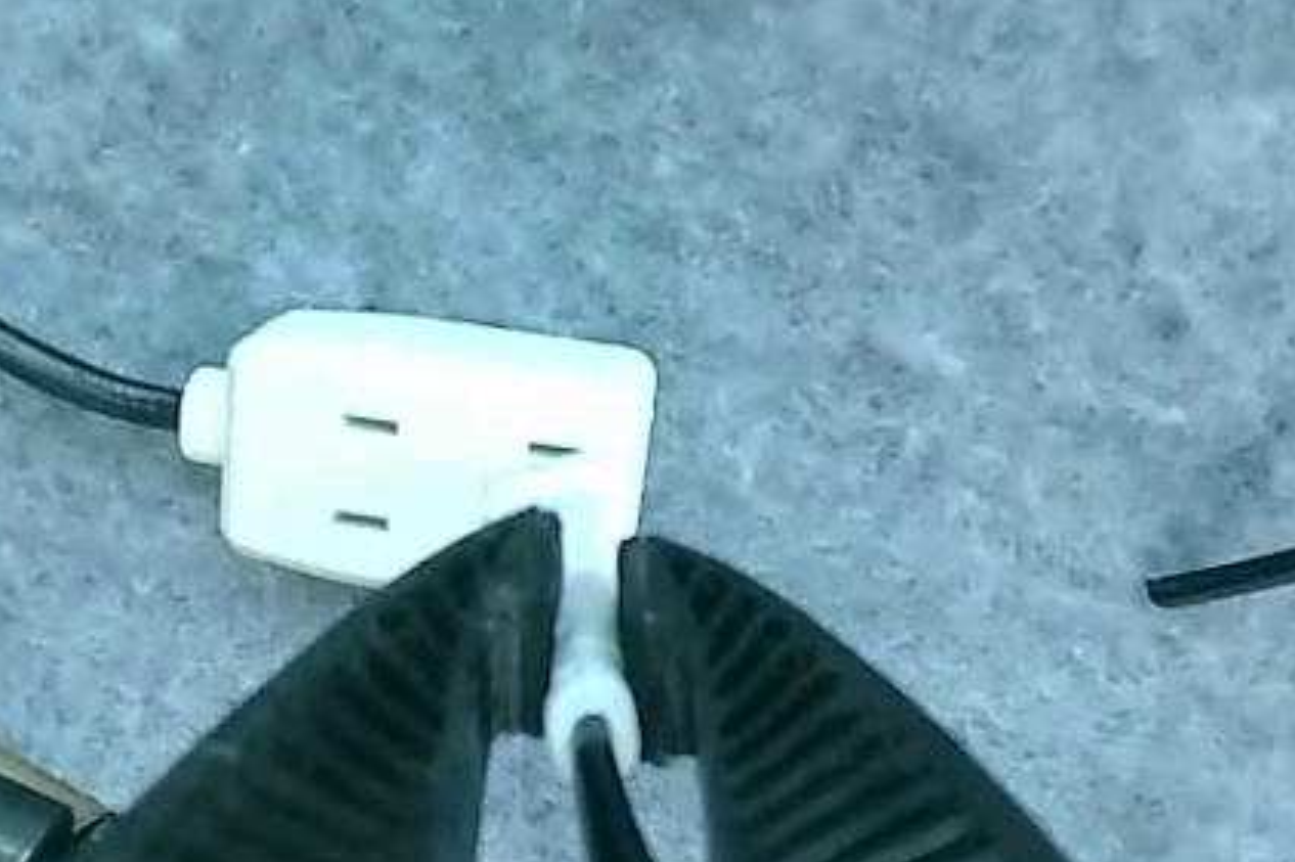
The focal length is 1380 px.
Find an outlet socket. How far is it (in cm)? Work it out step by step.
Position in the image: (431, 446)
Endpoints: (178, 429), (642, 476)
Size in the image = √((642 − 178)² + (476 − 429)²) = 466 px
Physical size ≈ 5.6 cm
Distance = focal length × physical size ÷ size in the image = 1380 × 5.6 ÷ 466 = 16.6 cm
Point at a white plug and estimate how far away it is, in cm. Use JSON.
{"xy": [587, 691], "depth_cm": 11.5}
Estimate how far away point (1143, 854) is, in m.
0.177
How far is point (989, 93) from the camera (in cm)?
15.9
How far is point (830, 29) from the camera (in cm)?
15.9
